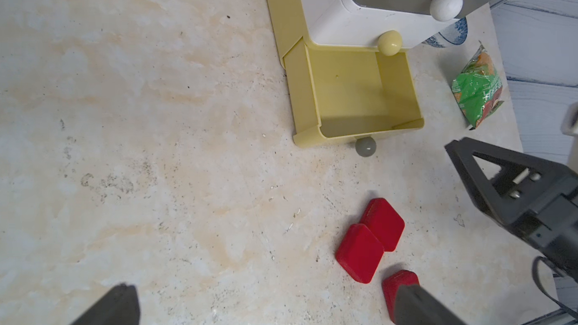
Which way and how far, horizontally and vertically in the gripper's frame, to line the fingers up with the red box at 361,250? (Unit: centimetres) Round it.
right 14 centimetres / down 21 centimetres
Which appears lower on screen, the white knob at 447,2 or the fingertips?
the fingertips
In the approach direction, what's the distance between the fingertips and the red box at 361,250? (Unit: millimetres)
about 198 millimetres
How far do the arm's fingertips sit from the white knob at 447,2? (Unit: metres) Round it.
about 0.32 metres
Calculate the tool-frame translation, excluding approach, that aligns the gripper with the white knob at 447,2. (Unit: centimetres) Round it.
right 19 centimetres / up 7 centimetres
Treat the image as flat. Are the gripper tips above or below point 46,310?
above
